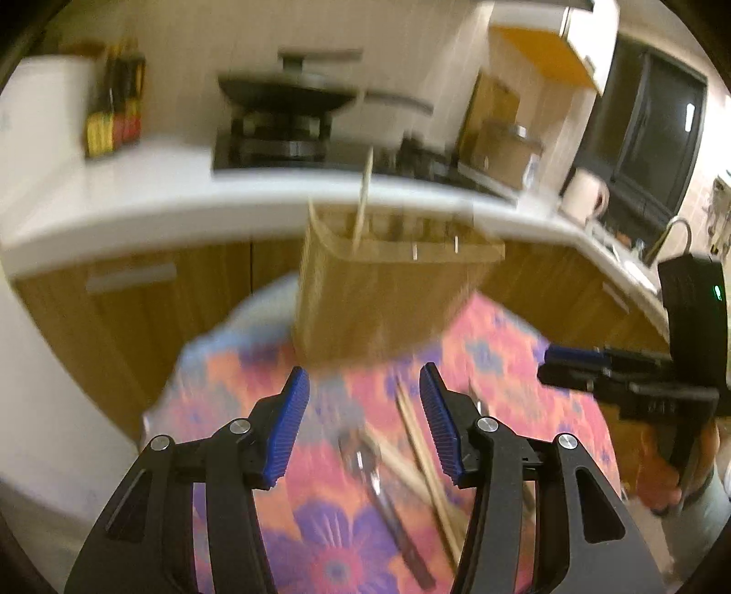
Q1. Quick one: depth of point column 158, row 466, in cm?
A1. approximately 5.1 centimetres

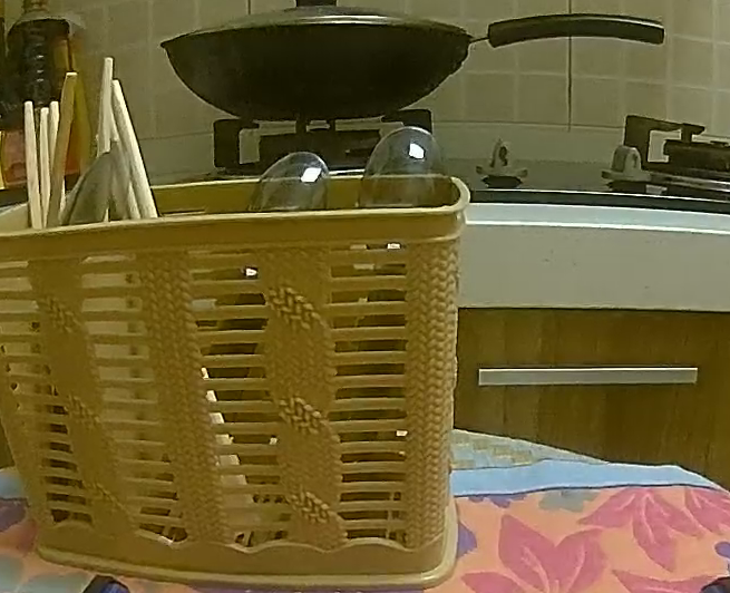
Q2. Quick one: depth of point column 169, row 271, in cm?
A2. approximately 21.4 centimetres

